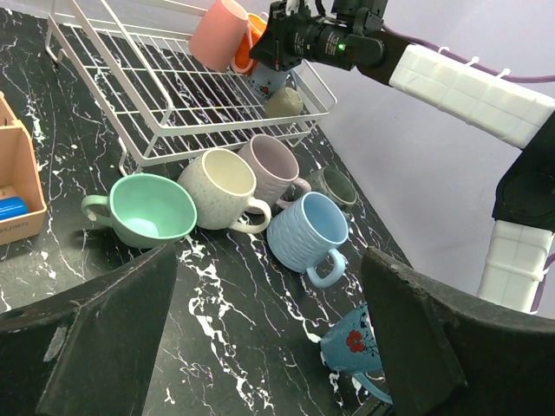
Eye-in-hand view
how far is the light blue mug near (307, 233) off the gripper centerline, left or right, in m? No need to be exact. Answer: right 0.05 meters
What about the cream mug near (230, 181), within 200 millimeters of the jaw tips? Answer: no
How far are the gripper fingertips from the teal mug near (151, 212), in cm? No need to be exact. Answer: about 30 centimeters
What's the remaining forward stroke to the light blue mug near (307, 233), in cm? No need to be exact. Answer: about 20 centimeters
